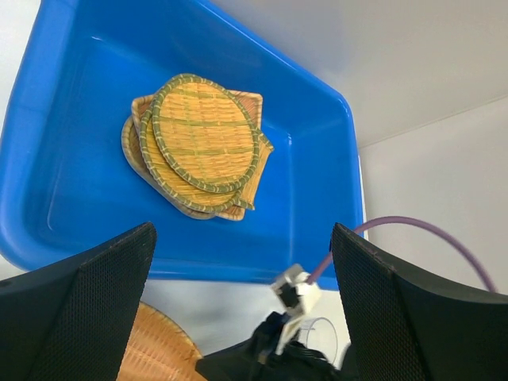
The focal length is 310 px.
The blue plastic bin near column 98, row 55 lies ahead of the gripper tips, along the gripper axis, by 13.9 in.
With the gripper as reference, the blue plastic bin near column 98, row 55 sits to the left.
